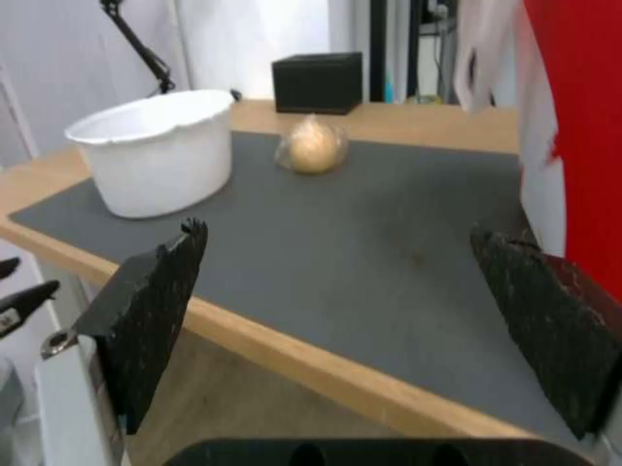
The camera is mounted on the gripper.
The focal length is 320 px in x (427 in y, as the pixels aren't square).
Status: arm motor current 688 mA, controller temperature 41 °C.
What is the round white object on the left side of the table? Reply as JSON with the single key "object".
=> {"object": "plastic tub"}
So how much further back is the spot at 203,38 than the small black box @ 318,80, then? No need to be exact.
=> 27 cm farther.
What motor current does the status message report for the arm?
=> The arm motor current is reported as 688 mA.
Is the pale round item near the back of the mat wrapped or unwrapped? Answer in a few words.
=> Wrapped in clear plastic
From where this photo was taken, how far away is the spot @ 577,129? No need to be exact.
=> It's roughly 17 cm from the lens.
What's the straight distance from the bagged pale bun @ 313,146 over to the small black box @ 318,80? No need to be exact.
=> Roughly 31 cm.
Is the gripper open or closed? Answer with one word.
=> Open
